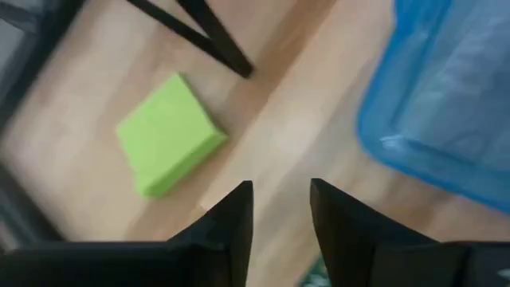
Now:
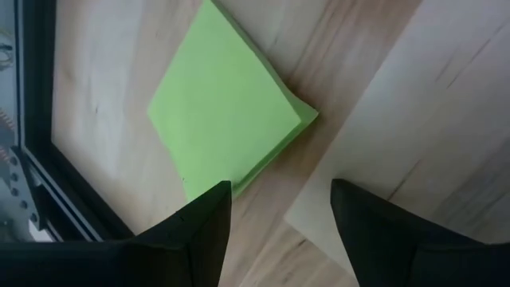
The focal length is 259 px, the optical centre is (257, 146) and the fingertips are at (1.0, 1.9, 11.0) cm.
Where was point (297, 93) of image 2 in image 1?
[216, 124]
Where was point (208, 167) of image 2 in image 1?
[154, 163]
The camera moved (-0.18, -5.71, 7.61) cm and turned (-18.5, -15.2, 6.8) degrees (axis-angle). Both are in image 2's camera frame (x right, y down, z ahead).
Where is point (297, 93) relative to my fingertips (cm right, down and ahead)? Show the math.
In image 1: (216, 124)
Lens distortion: small
With the camera's turn undone = (216, 124) rotated by (18.5, 15.2, -6.8) degrees = (277, 36)
Disparity in y = 36 - 93 = -57 px
Pixels from centre = 36 - 146 = -110 px
Depth = (focal length * move down - pixels from centre * move ahead) / disparity = (259 * (-5.71) - (-110) * 7.61) / (-57) = (-1478.89 - (-837.1)) / (-57) = -641.79 / (-57) = 11.3 cm
Right of the camera = (x - centre x) * depth / focal length = (297 - 257) * 11.3 / 259 = 1.7 cm
Down from the camera = (y - centre y) * depth / focal length = (93 - 146) * 11.3 / 259 = -2.3 cm
Offset = (right, down, depth) - fingertips = (1.7, -2.3, 11.3) - (1.0, 1.9, 11.0) = (0.7, -4.2, 0.3) cm
Between the fingers? no
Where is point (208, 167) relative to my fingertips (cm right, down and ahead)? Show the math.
In image 1: (154, 163)
Lens distortion: small
With the camera's turn undone = (154, 163) rotated by (18.5, 15.2, -6.8) degrees = (224, 87)
Disparity in y = 87 - 167 = -80 px
Pixels from centre = 87 - 146 = -59 px
Depth = (focal length * move down - pixels from centre * move ahead) / disparity = (259 * (-5.71) - (-59) * 7.61) / (-80) = (-1478.89 - (-448.99)) / (-80) = -1029.9 / (-80) = 12.9 cm
Right of the camera = (x - centre x) * depth / focal length = (208 - 257) * 12.9 / 259 = -2.4 cm
Down from the camera = (y - centre y) * depth / focal length = (167 - 146) * 12.9 / 259 = 1.0 cm
Offset = (right, down, depth) - fingertips = (-2.4, 1.0, 12.9) - (1.0, 1.9, 11.0) = (-3.4, -0.9, 1.9) cm
Between the fingers? no
